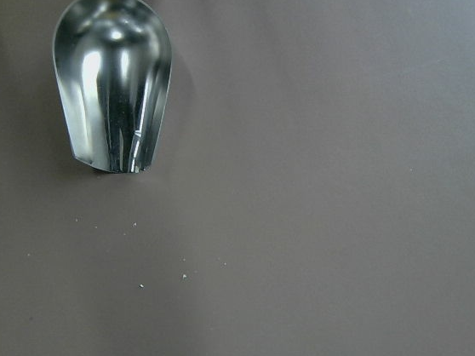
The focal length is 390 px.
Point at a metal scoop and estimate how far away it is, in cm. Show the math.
Pixel: (111, 40)
Endpoints: (54, 64), (170, 64)
Span in pixels = 170 - 54 = 116 px
Physical span: about 9.2 cm
Depth = focal length * physical span / span in pixels = 390 * 9.2 / 116 = 30.9 cm
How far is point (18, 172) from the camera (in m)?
0.36
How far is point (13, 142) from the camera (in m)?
0.36
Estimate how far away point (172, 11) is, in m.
0.35
